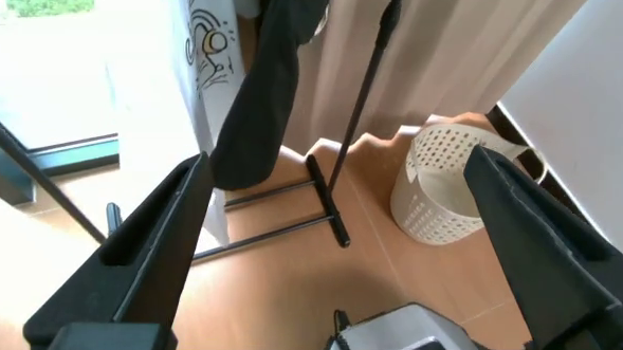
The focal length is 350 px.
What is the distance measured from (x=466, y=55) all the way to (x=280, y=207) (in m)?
0.873

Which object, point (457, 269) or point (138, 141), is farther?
point (457, 269)

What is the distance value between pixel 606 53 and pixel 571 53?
12.0 cm

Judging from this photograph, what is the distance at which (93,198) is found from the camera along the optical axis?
4.418 feet

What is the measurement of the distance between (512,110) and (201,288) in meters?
1.523

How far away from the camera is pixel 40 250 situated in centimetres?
121.1

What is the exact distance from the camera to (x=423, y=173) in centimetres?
139.6

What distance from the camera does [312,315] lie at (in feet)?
3.733

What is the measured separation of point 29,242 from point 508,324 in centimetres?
171.6

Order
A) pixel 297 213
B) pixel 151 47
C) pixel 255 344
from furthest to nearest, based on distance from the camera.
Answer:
1. pixel 297 213
2. pixel 255 344
3. pixel 151 47

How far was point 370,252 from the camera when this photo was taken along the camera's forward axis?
1274 mm

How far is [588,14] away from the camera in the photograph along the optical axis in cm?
119.2

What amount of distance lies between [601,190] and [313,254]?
3.653ft

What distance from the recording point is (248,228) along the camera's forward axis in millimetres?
1279

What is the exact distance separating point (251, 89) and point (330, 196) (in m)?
0.943

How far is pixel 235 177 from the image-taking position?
0.572 meters

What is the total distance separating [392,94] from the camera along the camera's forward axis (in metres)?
1.273

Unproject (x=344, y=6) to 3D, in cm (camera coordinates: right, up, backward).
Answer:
(8.2, 41.5, -84.3)

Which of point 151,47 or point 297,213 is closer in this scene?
point 151,47

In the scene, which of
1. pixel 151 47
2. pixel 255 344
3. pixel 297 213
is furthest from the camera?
pixel 297 213

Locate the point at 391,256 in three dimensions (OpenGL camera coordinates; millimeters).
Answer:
(300, -300, -1273)

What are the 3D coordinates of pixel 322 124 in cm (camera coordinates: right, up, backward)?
(4.4, 20.0, -134.3)

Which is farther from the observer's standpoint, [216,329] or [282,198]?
[282,198]
